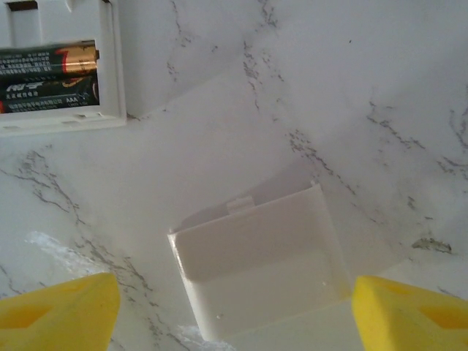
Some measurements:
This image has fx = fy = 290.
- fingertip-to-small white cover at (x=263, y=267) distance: 0.014 m
